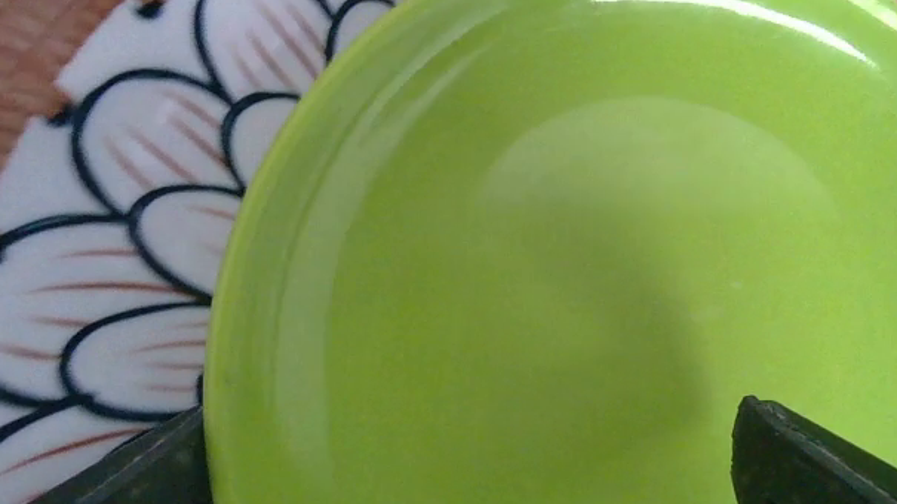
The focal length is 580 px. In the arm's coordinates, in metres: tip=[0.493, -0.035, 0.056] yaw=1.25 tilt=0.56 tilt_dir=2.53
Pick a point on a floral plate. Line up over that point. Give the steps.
Floral plate: pixel (134, 162)
Going straight down, the gripper lands at: (475, 425)
Error right in the picture ≈ -0.056 m
Error up in the picture ≈ 0.044 m
Picture right, in the arm's axes = (cos(yaw), sin(yaw)) = (cos(1.25), sin(1.25)) = (0.315, 0.949)
Picture up, in the arm's axes = (-sin(yaw), cos(yaw)) = (-0.949, 0.315)
Move = error right * picture right + error up * picture up = -0.056 * (0.315, 0.949) + 0.044 * (-0.949, 0.315) = (-0.059, -0.039) m
Goal = tip + move = (0.493, -0.035) + (-0.059, -0.039) = (0.434, -0.074) m
Distance to move = sqrt((-0.059)^2 + (-0.039)^2) = 0.071 m
Lined up before the move (within 0.02 m)? 0.071 >= 0.02, so no
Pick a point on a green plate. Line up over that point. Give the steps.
Green plate: pixel (593, 236)
Going straight down, the gripper lands at: (475, 425)
Error right in the picture ≈ 0.022 m
Error up in the picture ≈ 0.033 m
Picture right, in the arm's axes = (cos(yaw), sin(yaw)) = (cos(1.25), sin(1.25)) = (0.315, 0.949)
Picture up, in the arm's axes = (-sin(yaw), cos(yaw)) = (-0.949, 0.315)
Move = error right * picture right + error up * picture up = 0.022 * (0.315, 0.949) + 0.033 * (-0.949, 0.315) = (-0.024, 0.031) m
Goal = tip + move = (0.493, -0.035) + (-0.024, 0.031) = (0.469, -0.004) m
Distance to move = sqrt((-0.024)^2 + 0.031^2) = 0.039 m
Lined up before the move (within 0.02 m)? 0.039 >= 0.02, so no
